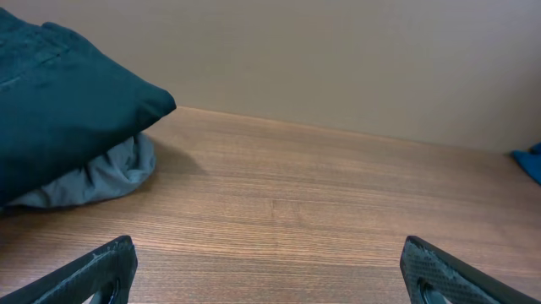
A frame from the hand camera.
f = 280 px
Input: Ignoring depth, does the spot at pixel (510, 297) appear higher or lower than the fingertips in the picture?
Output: lower
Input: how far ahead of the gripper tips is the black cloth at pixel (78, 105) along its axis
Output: 20.1 cm
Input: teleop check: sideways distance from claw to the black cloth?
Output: left: 19.8 cm
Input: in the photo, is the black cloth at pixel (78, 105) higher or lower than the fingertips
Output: higher
